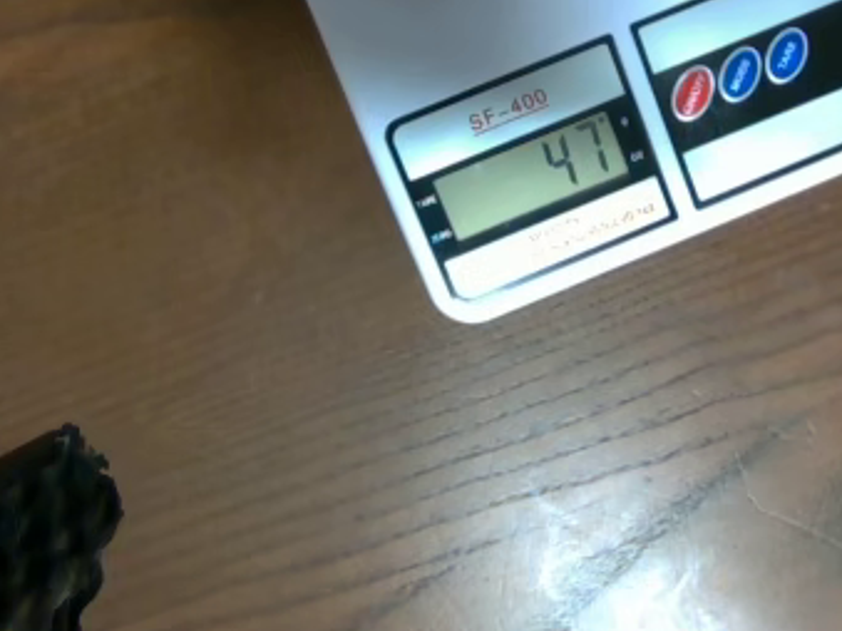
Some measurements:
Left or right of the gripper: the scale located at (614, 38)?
right
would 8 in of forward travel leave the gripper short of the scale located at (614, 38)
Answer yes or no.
no
